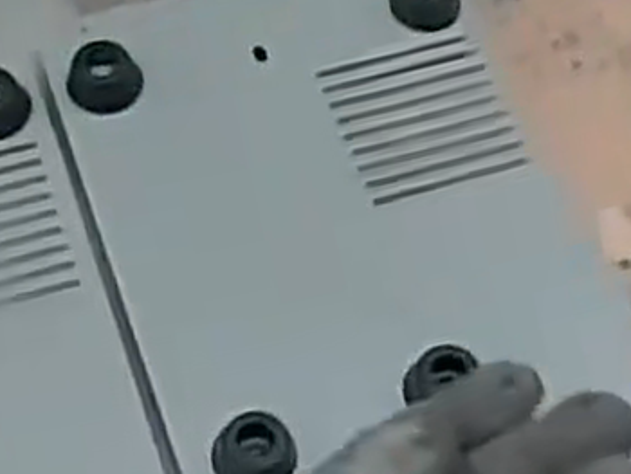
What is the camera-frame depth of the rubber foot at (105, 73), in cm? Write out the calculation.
Opposite edges: (66, 79), (144, 79)
True size across the line of sight: about 2.6 cm
Size in pixels = 144 - 66 = 78 px
Focal length: about 1400 px
Distance = focal length * true size / size in pixels = 1400 * 2.6 / 78 = 46.7 cm
